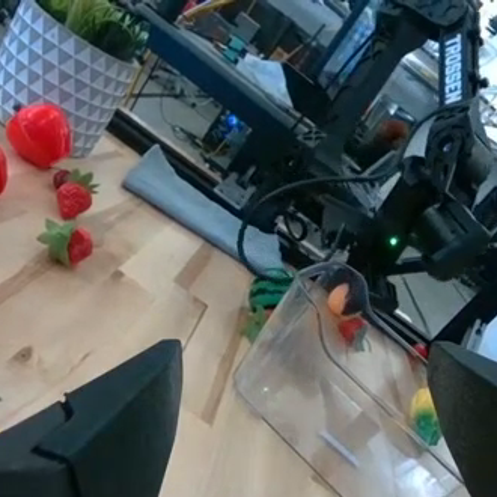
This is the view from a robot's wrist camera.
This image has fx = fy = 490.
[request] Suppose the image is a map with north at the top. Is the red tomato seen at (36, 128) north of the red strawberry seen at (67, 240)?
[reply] Yes.
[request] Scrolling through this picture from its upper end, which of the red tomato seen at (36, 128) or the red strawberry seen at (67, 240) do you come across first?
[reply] The red tomato.
